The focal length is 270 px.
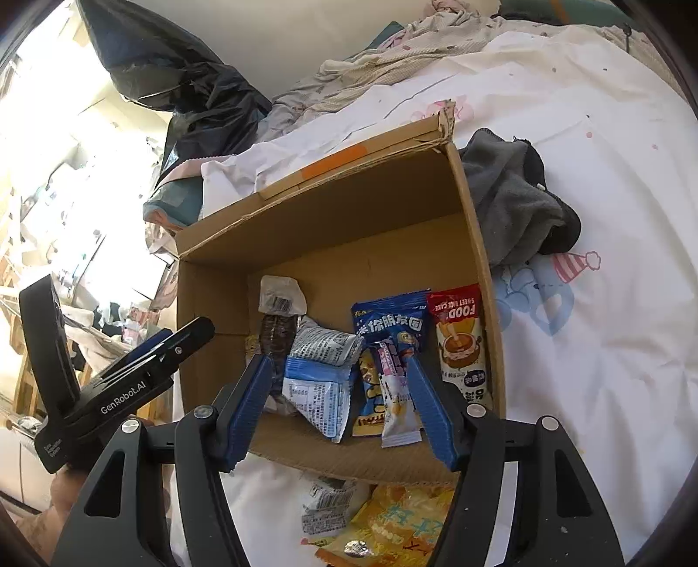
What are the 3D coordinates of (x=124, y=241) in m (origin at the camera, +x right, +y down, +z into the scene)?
(-2.163, -0.490, 2.059)

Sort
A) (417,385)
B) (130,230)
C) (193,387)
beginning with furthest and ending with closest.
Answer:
(130,230) > (193,387) > (417,385)

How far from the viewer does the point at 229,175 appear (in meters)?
0.537

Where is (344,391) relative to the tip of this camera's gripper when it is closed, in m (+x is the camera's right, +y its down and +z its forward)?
(0.004, 0.044, 0.073)

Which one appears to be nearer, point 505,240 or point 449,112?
point 449,112

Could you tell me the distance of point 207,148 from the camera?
1.986 ft

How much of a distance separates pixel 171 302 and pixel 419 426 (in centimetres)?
232.5

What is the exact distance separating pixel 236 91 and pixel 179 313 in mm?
854

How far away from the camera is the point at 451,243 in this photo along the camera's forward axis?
0.210 metres

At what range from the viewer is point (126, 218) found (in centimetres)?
210.6

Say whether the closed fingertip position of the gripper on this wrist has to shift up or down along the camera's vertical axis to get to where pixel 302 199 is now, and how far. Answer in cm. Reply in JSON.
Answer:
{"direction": "up", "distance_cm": 9.9}

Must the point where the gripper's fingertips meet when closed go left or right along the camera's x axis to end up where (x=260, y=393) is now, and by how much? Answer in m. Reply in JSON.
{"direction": "left", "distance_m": 0.031}

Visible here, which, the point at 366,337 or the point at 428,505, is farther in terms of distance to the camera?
the point at 366,337

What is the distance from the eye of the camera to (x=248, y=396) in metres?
0.086

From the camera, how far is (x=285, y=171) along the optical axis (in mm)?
520

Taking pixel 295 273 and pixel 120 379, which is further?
pixel 295 273

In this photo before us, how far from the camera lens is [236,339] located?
308 mm

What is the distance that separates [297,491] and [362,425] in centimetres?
11.7

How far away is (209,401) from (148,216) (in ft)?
1.499

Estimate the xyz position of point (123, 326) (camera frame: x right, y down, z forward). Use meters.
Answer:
(-1.780, 0.297, 1.696)

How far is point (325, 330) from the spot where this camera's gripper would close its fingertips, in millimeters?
86

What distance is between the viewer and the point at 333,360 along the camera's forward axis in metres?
0.203

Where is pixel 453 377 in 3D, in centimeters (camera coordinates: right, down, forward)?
(8.6, 6.6, 18.1)

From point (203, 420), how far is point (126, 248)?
2.930 metres

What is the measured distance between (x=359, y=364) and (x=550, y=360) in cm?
16.1

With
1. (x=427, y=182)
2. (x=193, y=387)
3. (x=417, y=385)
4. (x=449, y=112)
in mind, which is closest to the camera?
(x=417, y=385)

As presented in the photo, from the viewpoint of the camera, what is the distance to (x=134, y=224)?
2.183 m
